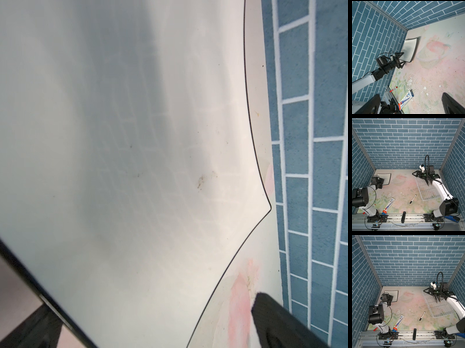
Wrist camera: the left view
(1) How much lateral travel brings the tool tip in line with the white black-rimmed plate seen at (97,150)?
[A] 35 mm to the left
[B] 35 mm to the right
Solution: A
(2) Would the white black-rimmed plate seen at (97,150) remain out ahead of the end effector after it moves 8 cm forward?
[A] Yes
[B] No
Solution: B
